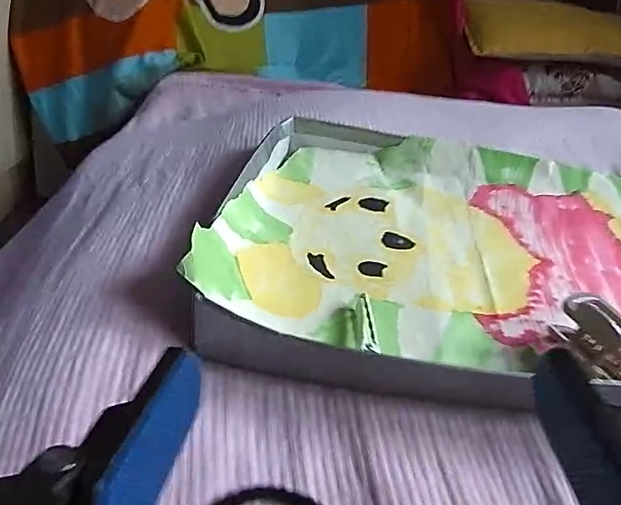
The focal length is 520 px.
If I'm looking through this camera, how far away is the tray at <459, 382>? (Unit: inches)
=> I'd estimate 8.5 inches.
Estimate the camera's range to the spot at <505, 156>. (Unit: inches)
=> It's roughly 16.2 inches from the lens.
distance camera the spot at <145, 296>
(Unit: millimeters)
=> I'd say 253 millimeters.
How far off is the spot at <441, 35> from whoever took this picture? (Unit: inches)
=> 50.4 inches.
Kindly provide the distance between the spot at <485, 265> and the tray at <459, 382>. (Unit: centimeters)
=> Somewhere around 13.9 centimeters.
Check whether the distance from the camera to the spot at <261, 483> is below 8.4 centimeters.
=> No
